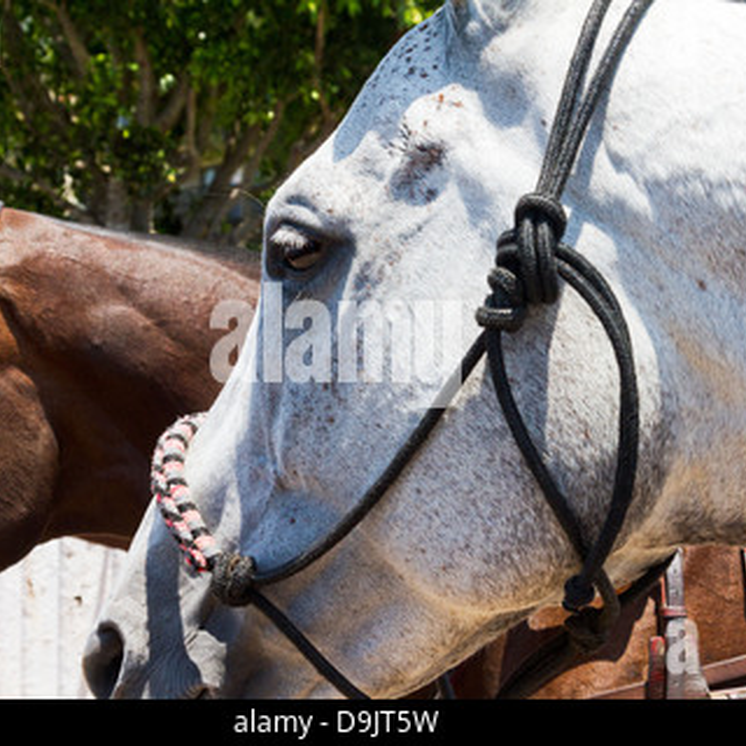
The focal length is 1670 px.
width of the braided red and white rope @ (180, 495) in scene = 0.03 m.
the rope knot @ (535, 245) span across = 0.05 m.
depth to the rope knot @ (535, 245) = 1.34 m.
